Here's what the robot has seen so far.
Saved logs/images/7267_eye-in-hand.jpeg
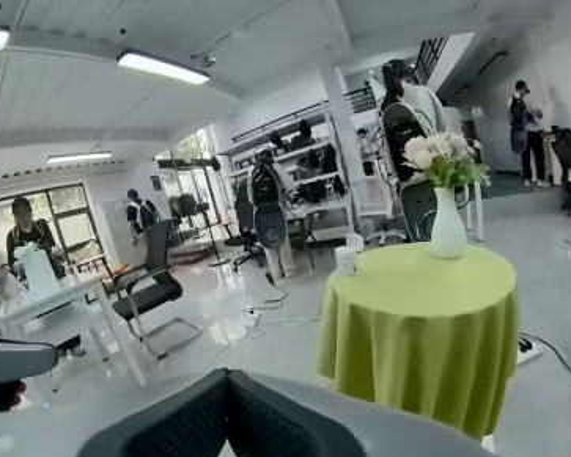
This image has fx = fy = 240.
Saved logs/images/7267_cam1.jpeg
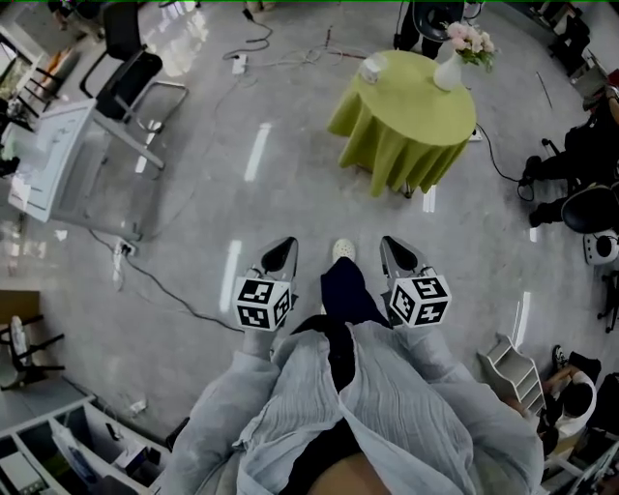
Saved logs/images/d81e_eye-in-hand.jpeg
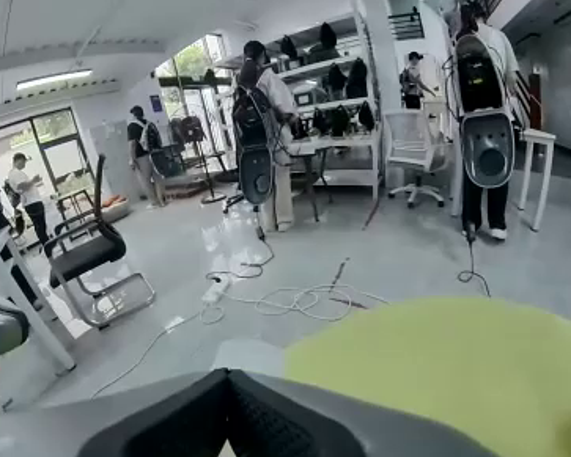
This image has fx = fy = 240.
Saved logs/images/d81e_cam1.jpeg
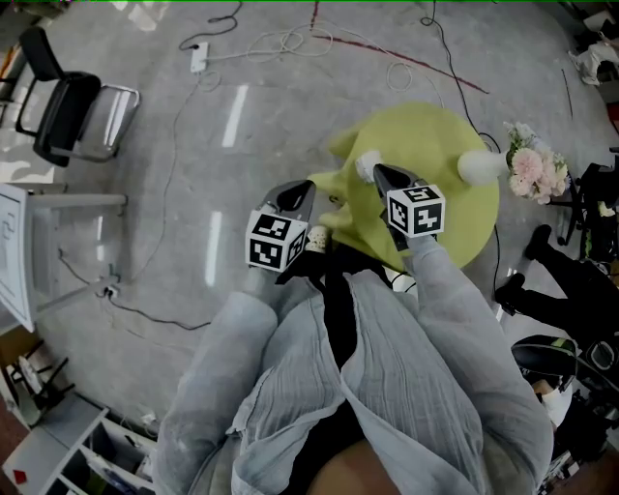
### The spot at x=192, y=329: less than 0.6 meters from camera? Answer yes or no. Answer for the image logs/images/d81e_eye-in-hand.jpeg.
no

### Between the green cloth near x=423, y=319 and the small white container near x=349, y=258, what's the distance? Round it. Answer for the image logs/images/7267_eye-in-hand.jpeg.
approx. 0.3 meters

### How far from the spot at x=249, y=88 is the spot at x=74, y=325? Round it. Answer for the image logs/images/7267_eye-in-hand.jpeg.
approx. 4.2 meters

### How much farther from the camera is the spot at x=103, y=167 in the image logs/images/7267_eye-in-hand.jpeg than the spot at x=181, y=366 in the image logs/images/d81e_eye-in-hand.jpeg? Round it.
3.4 meters

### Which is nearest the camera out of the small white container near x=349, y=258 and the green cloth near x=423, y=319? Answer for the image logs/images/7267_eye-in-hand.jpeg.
the green cloth

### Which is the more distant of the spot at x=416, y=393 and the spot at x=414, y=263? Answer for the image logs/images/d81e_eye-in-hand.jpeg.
the spot at x=414, y=263

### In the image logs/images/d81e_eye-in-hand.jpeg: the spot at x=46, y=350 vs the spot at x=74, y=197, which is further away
the spot at x=74, y=197

